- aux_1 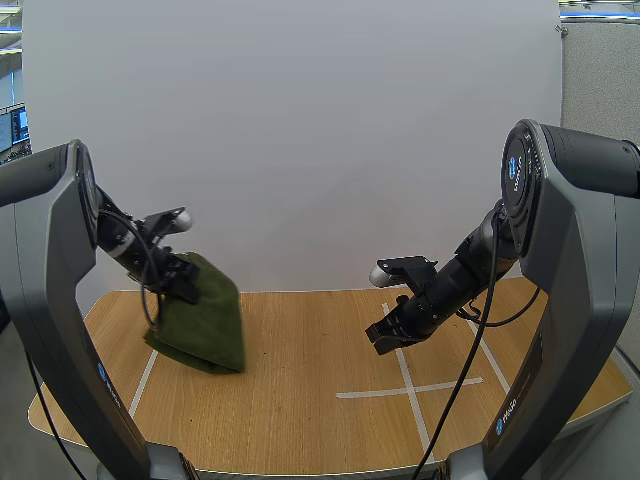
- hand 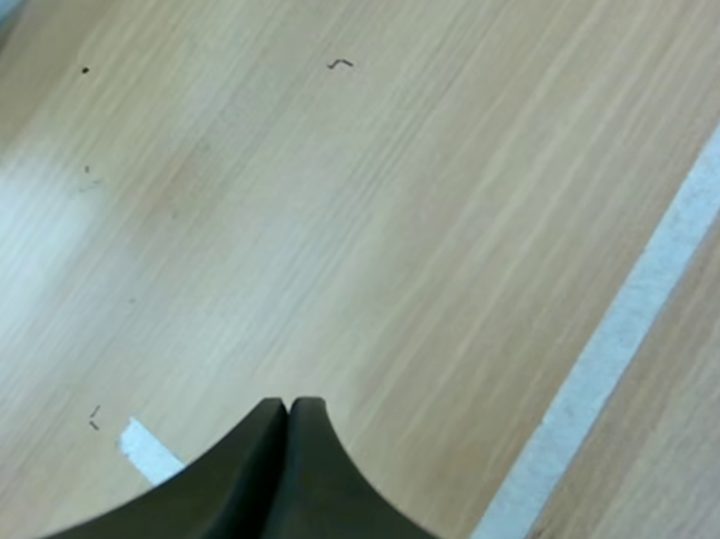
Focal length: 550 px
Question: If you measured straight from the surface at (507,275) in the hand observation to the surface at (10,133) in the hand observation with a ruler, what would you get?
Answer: Approx. 222 millimeters

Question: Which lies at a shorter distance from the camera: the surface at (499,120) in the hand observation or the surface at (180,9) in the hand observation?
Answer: The surface at (499,120) in the hand observation

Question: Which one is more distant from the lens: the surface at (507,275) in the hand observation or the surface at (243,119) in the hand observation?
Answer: The surface at (243,119) in the hand observation

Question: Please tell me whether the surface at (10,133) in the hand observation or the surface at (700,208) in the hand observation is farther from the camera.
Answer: The surface at (10,133) in the hand observation

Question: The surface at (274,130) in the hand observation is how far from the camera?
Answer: Approx. 203 millimeters

